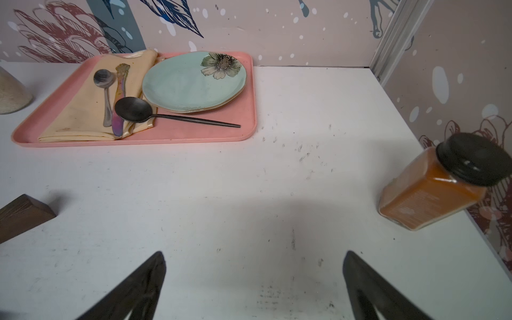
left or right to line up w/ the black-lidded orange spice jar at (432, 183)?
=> It's right for the black-lidded orange spice jar at (432, 183).
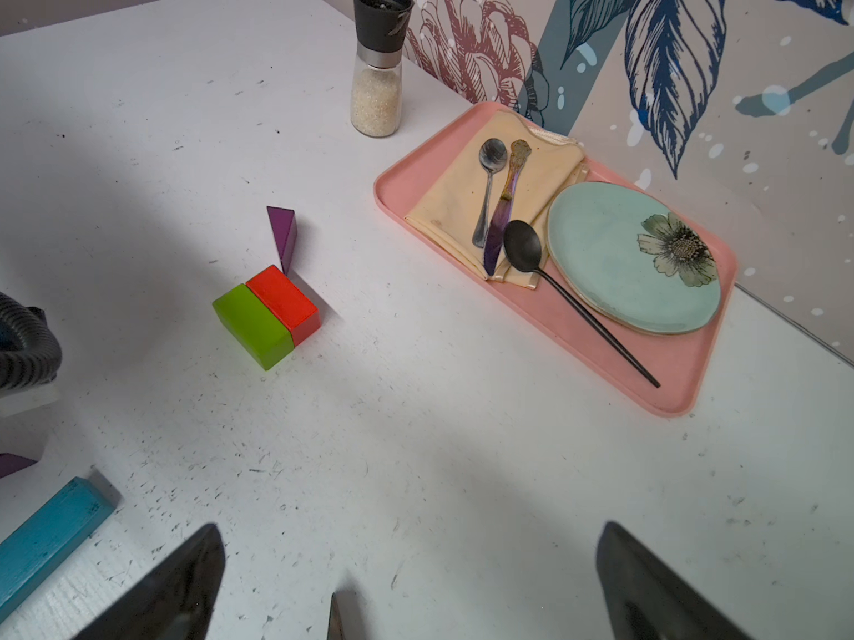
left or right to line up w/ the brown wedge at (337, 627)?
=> It's left for the brown wedge at (337, 627).
